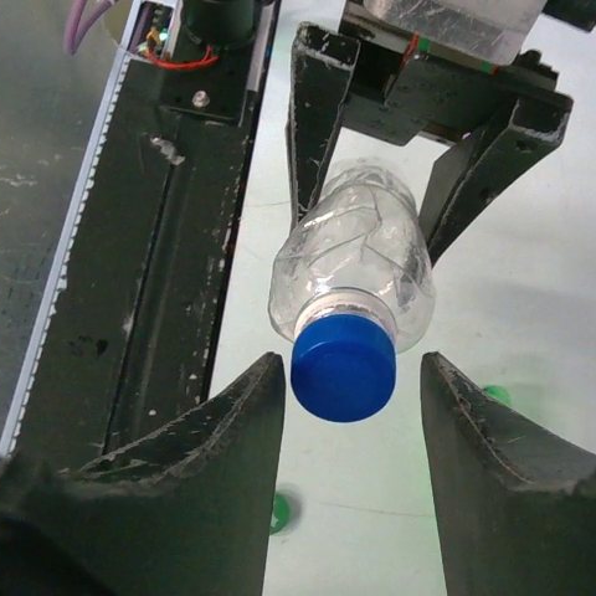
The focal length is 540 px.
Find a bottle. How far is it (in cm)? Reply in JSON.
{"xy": [350, 297], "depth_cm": 16.1}
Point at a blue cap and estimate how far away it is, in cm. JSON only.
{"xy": [343, 356], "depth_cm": 14.3}
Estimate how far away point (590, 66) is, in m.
0.597
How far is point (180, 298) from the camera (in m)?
0.426
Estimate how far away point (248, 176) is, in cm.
47.2
